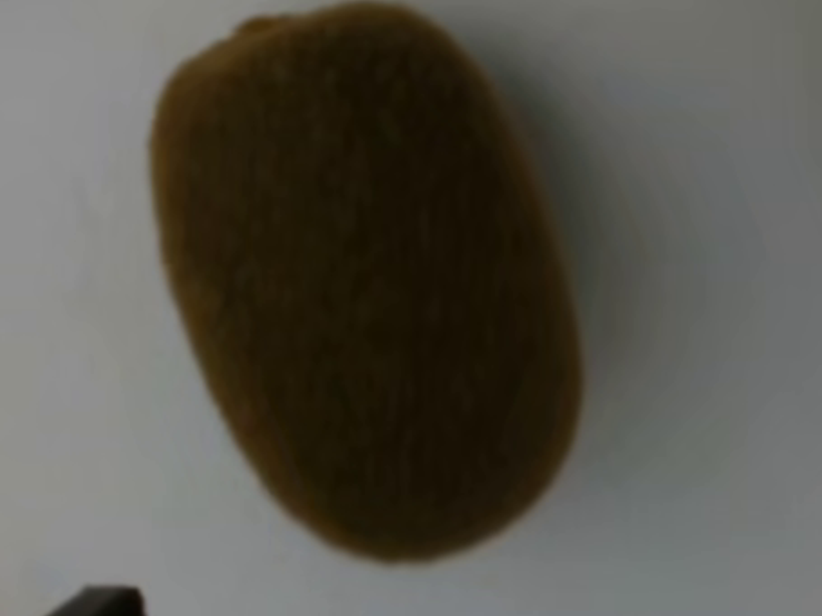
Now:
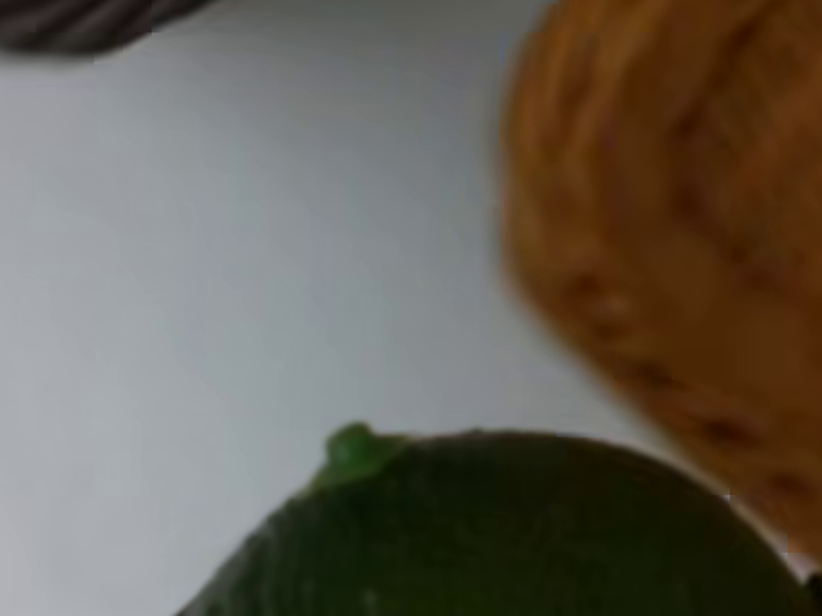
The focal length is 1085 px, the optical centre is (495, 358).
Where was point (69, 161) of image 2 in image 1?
out of view
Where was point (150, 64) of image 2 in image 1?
out of view
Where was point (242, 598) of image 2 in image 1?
on the gripper
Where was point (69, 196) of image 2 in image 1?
out of view
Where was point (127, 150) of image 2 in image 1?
out of view
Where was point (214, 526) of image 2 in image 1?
out of view
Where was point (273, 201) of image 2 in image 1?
out of view
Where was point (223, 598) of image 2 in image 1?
on the gripper
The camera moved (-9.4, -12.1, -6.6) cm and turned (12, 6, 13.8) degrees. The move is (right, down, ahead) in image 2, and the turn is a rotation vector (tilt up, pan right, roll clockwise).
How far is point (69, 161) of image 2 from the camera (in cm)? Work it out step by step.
Same point in image 1: out of view, so can't triangulate
Depth ≈ 21.9 cm
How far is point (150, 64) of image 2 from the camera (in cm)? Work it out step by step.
Same point in image 1: out of view, so can't triangulate
Depth ≈ 22.1 cm
